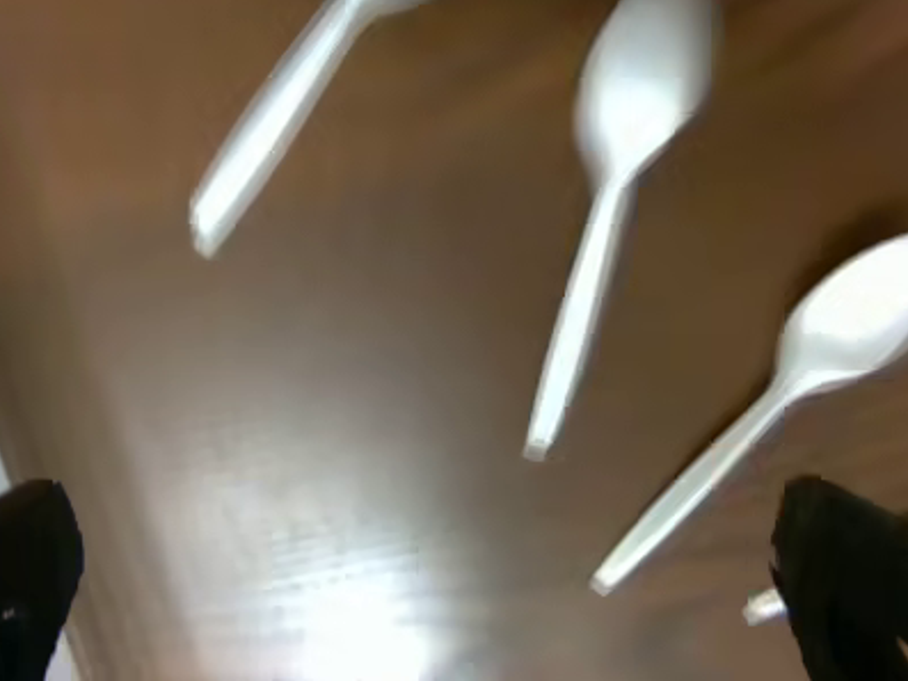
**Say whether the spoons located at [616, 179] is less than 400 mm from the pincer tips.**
yes

